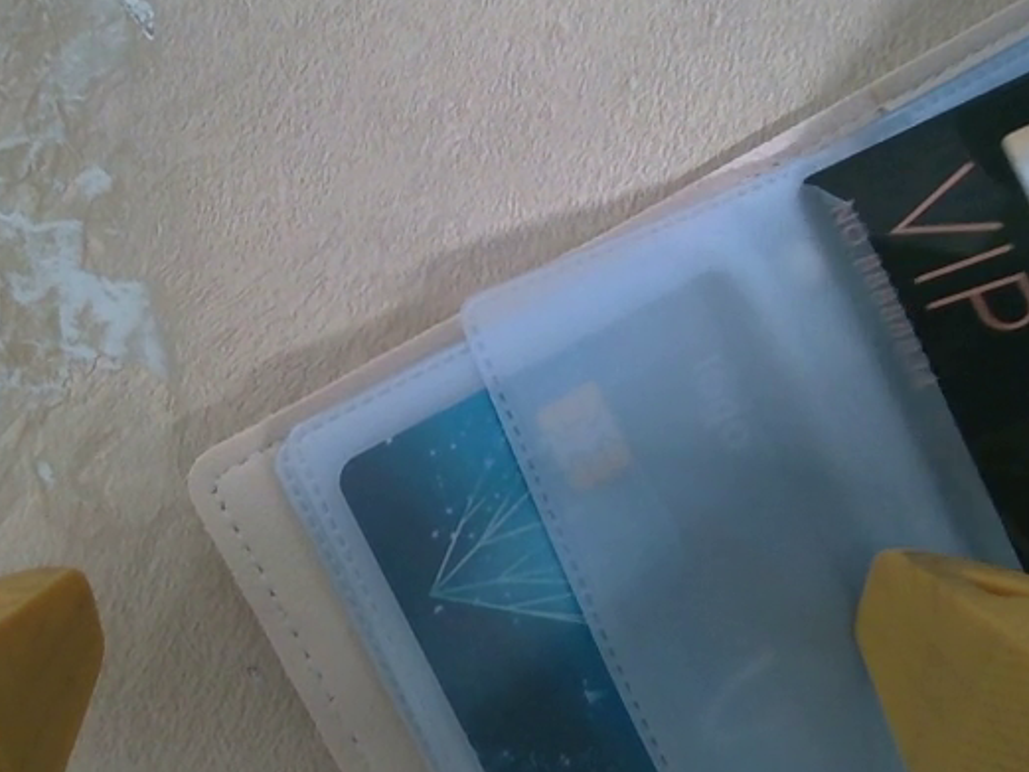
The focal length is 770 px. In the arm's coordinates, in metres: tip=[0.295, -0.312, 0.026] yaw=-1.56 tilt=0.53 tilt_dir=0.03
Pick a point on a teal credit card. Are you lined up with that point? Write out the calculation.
Teal credit card: at (473, 563)
Spot straight below the gripper: (470, 591)
Gap right in the image ≈ 0.000 m
Gap up in the image ≈ 0.005 m
Image right, in the arm's axes = (cos(yaw), sin(yaw)) = (cos(-1.56), sin(-1.56)) = (0.011, -1.000)
Image up, in the arm's axes = (-sin(yaw), cos(yaw)) = (1.000, 0.011)
Move = gap right × image right + gap up × image up = 0.000 × (0.011, -1.000) + 0.005 × (1.000, 0.011) = (0.005, 0.000) m
Goal = tip + move = (0.295, -0.312) + (0.005, 0.000) = (0.300, -0.312) m
Distance to move = √(0.005² + 0.000²) = 0.005 m
Lined up (within 0.02 m)? 0.005 < 0.02, so yes
